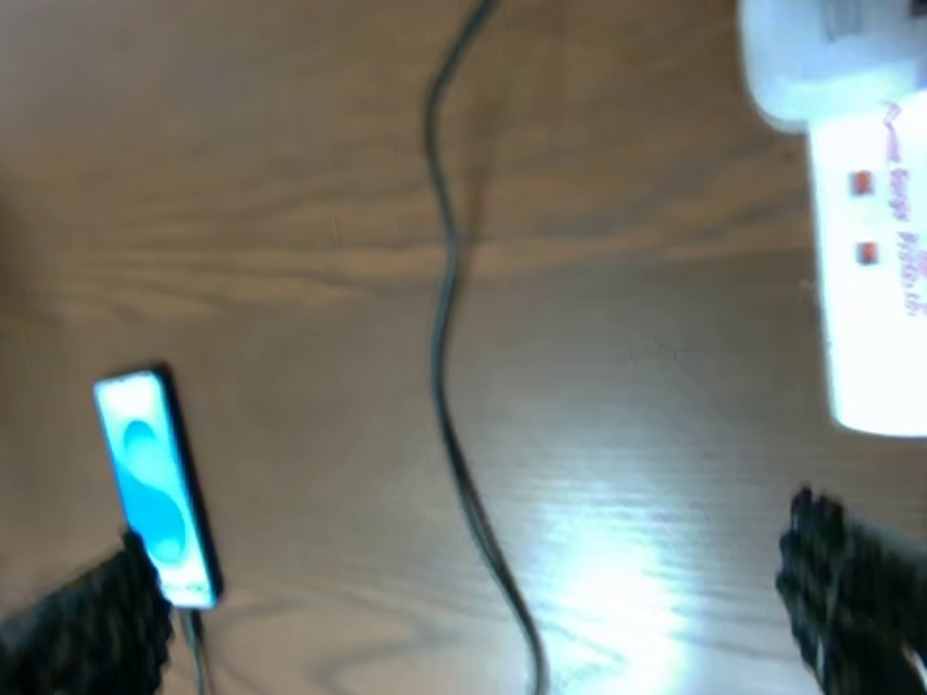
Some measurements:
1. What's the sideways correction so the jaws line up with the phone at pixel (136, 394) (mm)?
206 mm to the left
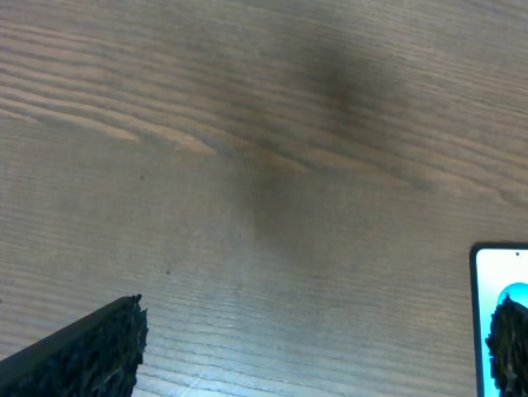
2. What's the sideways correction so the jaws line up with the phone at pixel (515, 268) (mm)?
157 mm to the right
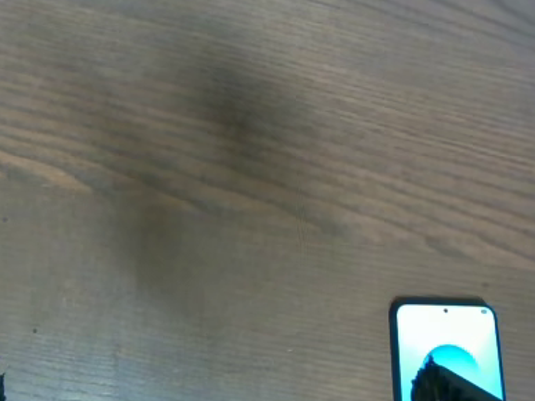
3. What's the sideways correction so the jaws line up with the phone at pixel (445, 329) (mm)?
161 mm to the right
